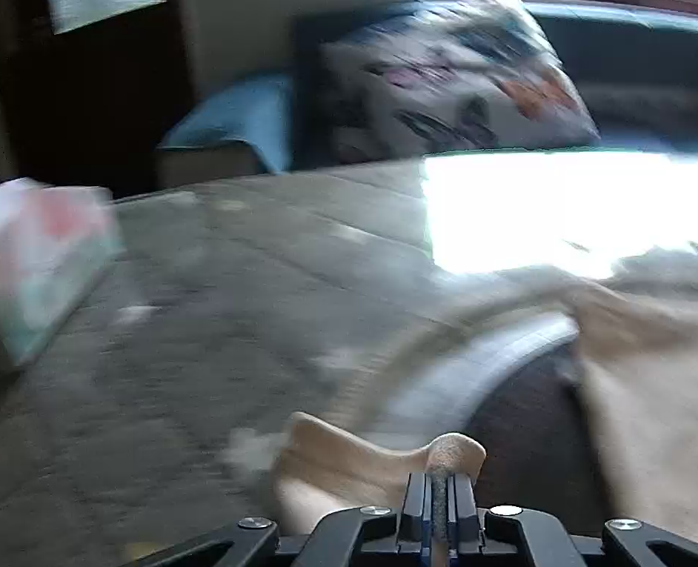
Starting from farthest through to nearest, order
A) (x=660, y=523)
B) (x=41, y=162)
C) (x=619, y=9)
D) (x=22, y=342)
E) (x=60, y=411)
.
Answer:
(x=41, y=162)
(x=619, y=9)
(x=22, y=342)
(x=60, y=411)
(x=660, y=523)

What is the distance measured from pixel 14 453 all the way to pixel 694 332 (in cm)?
32.1

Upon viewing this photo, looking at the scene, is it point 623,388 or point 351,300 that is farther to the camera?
point 351,300

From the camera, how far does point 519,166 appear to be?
408 mm

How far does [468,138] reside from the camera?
1271mm

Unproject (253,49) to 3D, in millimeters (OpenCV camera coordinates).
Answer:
(-334, -774, 1696)

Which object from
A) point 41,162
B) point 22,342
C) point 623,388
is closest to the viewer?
point 623,388

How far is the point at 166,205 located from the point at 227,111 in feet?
2.752

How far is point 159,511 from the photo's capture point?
180 millimetres

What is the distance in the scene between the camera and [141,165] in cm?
202.8

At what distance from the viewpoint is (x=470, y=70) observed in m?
1.316

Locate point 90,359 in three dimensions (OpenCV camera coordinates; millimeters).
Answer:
(-136, 35, 264)

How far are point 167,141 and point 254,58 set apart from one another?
0.765 metres

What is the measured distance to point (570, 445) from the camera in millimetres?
184

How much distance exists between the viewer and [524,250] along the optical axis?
30.0 centimetres

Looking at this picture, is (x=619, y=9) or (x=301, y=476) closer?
(x=301, y=476)

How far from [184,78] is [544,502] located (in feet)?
6.533

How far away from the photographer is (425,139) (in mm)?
1266

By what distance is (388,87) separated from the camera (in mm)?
1304

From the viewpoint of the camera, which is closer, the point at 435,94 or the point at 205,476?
the point at 205,476

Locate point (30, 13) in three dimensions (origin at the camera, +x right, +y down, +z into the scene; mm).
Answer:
(-1342, -1129, 1787)

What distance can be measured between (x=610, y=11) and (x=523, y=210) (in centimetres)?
163.1

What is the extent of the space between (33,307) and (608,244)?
330 millimetres
